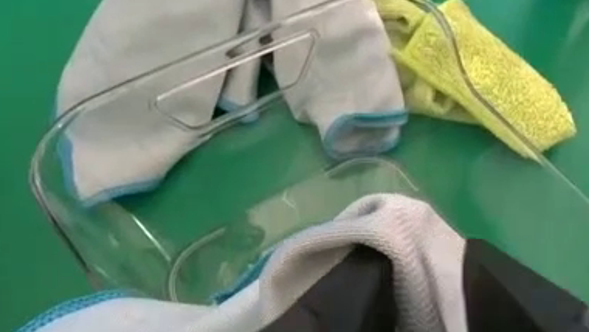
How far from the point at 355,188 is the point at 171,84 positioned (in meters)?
0.121

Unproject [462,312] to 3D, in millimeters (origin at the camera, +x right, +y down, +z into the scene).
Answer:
(35, 30, 100)

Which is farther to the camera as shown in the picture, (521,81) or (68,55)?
(68,55)

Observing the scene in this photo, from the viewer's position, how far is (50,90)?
0.355 meters

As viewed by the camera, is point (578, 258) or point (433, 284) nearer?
point (433, 284)

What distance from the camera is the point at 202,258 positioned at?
277mm

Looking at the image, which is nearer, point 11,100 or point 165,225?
point 165,225

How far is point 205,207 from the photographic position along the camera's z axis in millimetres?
295

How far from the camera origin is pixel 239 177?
0.305m

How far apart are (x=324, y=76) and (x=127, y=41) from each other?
109 mm

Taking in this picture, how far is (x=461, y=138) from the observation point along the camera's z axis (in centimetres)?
30.8

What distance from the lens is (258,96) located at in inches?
12.99

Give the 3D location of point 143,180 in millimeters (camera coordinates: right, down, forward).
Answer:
(-83, 8, 294)

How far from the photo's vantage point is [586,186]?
0.284 m

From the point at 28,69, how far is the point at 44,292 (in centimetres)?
16.9

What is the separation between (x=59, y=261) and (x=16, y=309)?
1.16 inches

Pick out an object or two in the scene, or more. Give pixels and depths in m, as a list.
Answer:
- light blue towel (408,236): 0.100 m

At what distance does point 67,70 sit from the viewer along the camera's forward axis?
30.4 cm
